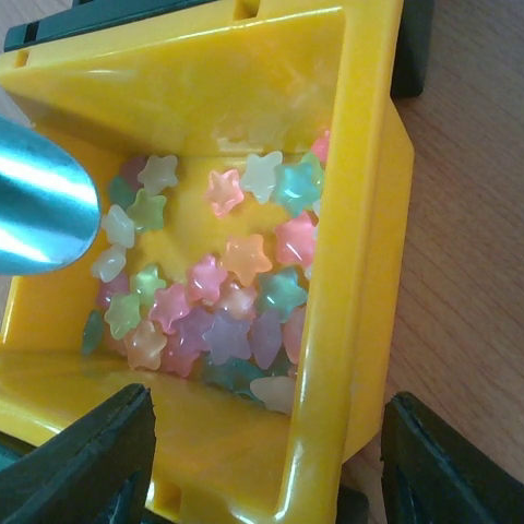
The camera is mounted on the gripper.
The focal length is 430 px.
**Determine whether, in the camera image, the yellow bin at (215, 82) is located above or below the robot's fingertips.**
above

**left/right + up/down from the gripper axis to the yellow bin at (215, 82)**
1.8 cm to the left; 6.5 cm up

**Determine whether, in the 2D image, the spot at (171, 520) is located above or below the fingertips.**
below

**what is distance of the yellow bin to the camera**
about 12.6 cm

